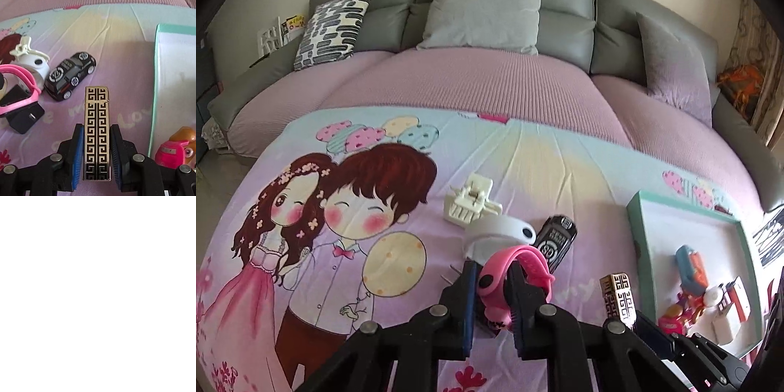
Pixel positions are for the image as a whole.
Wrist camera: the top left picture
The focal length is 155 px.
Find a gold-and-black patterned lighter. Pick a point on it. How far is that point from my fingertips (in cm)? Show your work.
Where the fingertips would meet: at (96, 130), depth ≈ 12.9 cm
Gold-and-black patterned lighter: at (96, 132), depth ≈ 10.8 cm
Forward = object depth − fingertip depth = 10.8 − 12.9 = -2.1 cm
Right of the fingertips ≈ 0.0 cm
Down from the fingertips ≈ -0.5 cm
Total distance = √(forward² + right² + down²) = √((-2.1)² + 0.0² + (-0.5)²) = 2.2 cm
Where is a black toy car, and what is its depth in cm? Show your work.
Pixel: (71, 74)
Edges: (49, 95), (89, 53)
Span in the image = √((89 − 49)² + (95 − 53)²) = 58 px
True span ≈ 7.2 cm
Distance = focal length × true span ÷ span in the image = 155 × 7.2 ÷ 58 = 19.2 cm
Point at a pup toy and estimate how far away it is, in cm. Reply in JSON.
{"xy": [192, 149], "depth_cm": 8.9}
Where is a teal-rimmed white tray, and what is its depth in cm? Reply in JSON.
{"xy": [180, 86], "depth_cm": 15.4}
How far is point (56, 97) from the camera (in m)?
0.177
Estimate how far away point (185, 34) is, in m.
0.175
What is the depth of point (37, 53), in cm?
18.3
